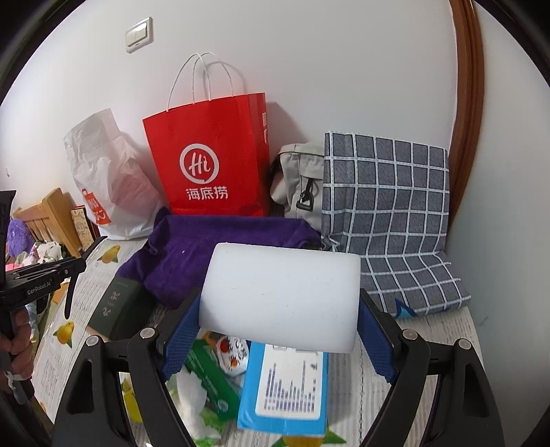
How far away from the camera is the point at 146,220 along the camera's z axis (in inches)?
17.11

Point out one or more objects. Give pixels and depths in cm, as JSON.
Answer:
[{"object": "green packet", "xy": [210, 375], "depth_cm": 21.4}, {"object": "checked cushion", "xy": [388, 213], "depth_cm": 33.4}, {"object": "blue box", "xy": [289, 385], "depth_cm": 17.5}, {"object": "grey pouch", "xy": [299, 178], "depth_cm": 39.7}, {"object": "dark green box", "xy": [117, 306], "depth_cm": 23.9}]

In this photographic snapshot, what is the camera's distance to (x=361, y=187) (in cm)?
31.3

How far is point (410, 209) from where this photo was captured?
0.33 metres

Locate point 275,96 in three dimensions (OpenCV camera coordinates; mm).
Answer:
(-8, -297, 389)

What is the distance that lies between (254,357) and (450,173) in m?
0.60

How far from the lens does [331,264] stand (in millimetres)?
99

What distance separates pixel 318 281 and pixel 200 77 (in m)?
0.50

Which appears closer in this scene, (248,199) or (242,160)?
(242,160)

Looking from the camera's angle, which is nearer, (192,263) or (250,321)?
(250,321)

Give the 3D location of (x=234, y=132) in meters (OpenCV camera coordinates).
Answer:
(-0.078, -0.175, 0.332)

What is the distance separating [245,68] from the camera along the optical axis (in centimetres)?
34.8

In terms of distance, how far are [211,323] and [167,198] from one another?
43.4cm

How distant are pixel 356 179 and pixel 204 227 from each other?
32.5 cm

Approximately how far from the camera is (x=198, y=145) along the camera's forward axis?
348 millimetres

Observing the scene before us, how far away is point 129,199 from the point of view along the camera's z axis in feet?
1.26

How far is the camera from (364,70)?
1.070 feet

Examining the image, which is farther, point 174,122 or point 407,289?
point 174,122
